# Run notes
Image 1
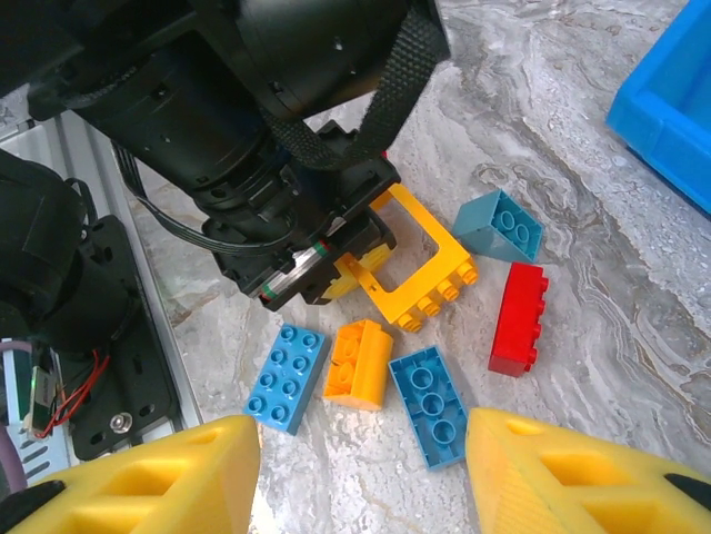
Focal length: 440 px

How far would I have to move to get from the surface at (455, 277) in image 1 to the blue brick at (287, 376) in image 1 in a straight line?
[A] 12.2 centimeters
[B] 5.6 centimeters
A
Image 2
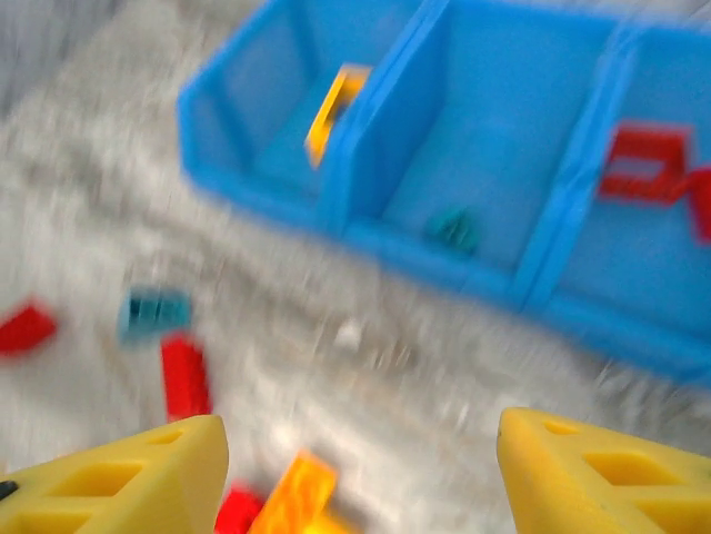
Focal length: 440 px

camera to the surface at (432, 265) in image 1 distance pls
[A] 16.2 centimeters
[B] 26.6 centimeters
B
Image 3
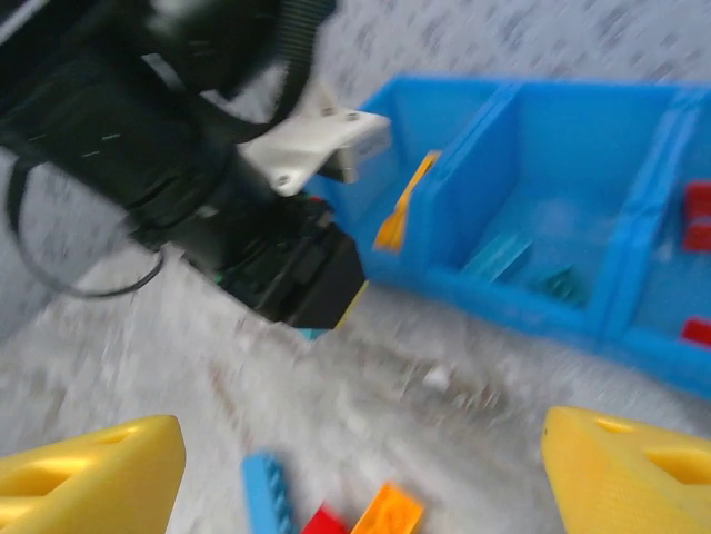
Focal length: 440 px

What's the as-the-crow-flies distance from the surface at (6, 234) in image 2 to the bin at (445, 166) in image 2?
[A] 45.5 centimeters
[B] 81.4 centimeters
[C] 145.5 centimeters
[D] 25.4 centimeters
A
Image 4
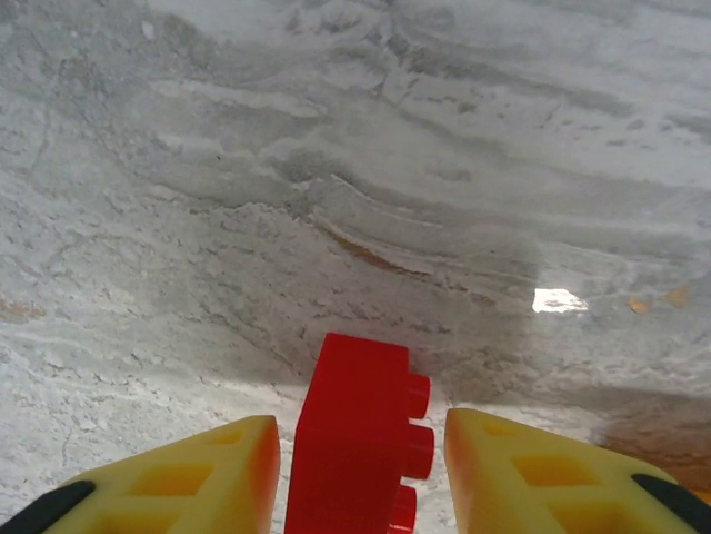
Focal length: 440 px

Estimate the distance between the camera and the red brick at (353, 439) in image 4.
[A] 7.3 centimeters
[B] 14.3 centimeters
A
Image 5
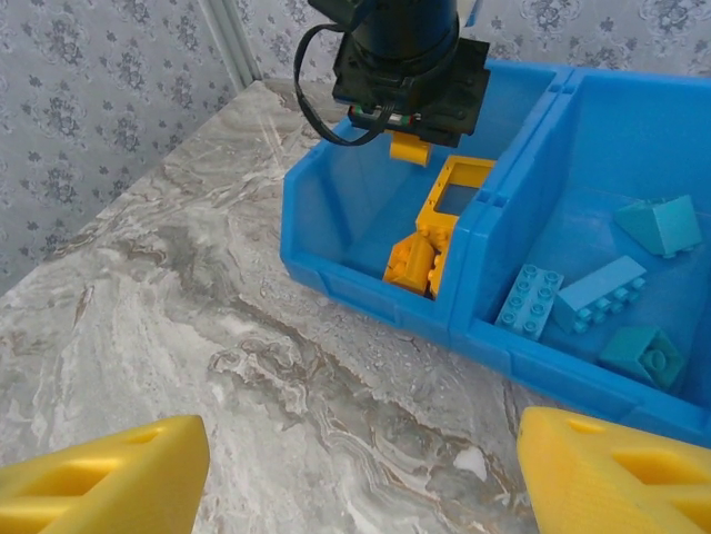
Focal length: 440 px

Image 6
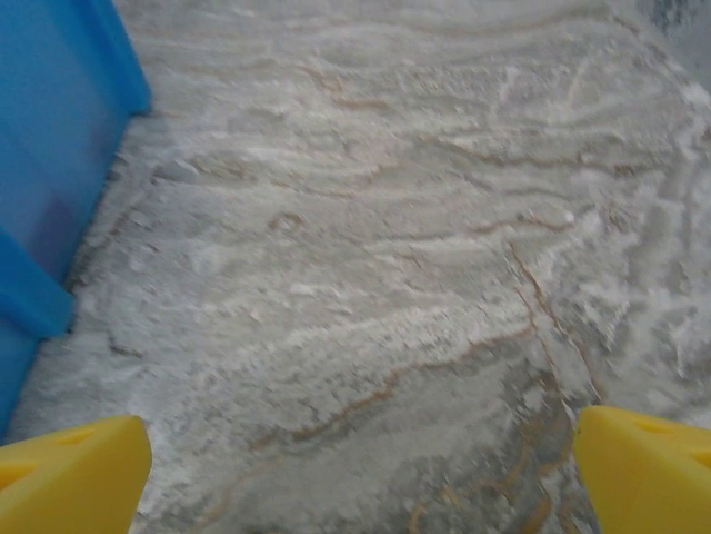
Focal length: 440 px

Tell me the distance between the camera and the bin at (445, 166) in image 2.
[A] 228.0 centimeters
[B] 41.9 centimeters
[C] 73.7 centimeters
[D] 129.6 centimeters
B
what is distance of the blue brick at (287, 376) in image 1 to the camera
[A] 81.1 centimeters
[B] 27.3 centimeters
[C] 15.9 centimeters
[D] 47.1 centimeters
B
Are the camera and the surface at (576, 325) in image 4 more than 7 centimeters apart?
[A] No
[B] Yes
B
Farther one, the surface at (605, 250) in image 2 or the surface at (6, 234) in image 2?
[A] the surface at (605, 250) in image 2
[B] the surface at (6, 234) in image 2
B
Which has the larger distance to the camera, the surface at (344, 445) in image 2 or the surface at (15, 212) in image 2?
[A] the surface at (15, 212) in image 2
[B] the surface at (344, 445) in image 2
A
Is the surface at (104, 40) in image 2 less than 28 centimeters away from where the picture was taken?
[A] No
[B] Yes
A
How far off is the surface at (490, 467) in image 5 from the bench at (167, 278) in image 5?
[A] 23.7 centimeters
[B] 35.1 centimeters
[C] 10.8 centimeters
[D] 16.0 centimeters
B
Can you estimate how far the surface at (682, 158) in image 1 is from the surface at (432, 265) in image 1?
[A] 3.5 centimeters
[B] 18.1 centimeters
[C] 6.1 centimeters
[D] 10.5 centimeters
B
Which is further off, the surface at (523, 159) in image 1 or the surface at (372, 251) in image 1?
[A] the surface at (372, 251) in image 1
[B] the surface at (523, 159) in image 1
B
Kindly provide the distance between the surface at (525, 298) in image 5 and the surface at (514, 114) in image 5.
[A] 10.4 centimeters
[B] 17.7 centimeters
B
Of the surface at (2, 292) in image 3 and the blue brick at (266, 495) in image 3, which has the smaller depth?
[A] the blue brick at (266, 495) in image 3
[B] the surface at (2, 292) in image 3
A
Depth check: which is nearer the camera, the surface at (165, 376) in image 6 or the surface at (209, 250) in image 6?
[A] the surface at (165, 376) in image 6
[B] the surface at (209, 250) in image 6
A
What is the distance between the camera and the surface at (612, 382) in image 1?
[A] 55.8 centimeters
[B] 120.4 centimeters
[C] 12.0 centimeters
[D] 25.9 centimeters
D
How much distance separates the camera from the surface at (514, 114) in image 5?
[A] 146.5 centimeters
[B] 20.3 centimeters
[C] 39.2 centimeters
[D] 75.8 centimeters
C
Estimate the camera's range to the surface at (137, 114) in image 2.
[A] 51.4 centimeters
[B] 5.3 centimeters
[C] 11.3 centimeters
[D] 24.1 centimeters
A
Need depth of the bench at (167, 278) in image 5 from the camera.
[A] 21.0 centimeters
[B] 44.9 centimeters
B
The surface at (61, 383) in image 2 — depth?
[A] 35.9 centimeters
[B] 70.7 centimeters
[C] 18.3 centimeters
A
